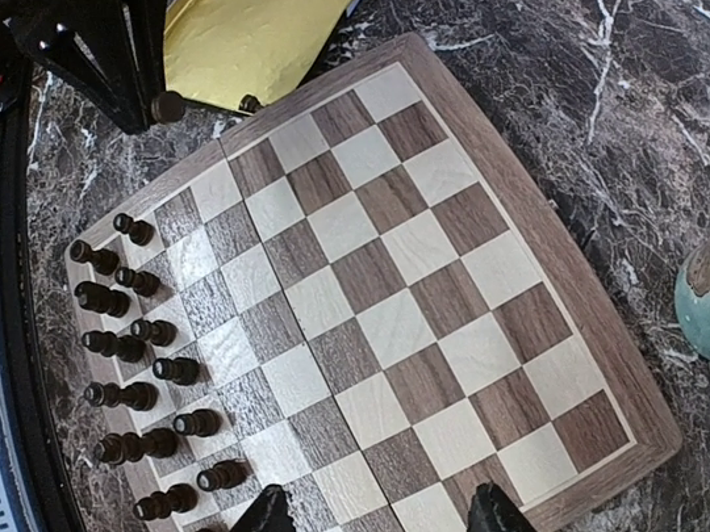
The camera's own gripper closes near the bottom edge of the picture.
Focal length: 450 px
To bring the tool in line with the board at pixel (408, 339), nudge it right.
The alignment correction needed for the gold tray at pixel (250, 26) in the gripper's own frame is 10.7 cm to the left and 13.5 cm up.
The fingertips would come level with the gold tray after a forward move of 31.3 cm.
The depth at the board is 21.7 cm.
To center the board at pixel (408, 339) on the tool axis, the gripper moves 1.3 cm to the right and 3.3 cm down.
